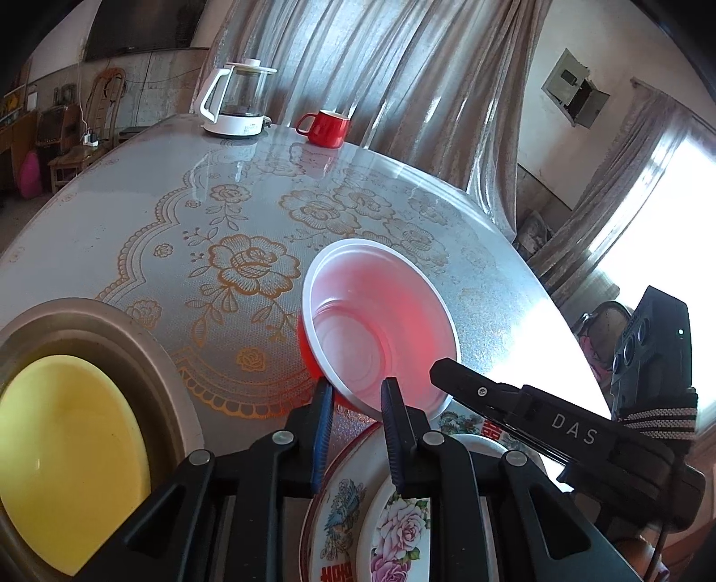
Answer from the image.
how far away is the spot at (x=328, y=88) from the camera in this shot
1.247 meters

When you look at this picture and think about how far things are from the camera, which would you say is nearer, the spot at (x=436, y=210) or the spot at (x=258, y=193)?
the spot at (x=258, y=193)

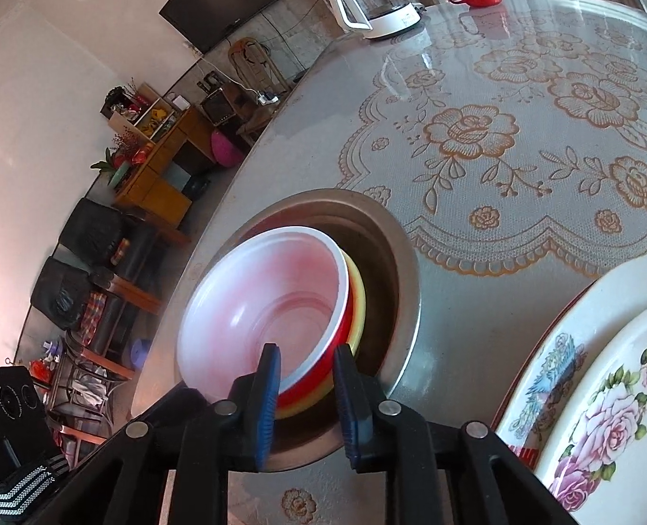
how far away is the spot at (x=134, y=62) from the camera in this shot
1.942 meters

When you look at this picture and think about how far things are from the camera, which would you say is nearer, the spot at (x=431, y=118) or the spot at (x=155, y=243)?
the spot at (x=431, y=118)

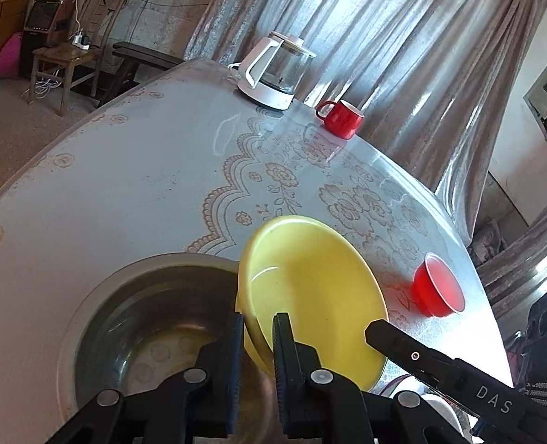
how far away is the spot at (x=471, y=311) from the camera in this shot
0.503 meters

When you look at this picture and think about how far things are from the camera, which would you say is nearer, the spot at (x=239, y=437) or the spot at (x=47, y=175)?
the spot at (x=239, y=437)

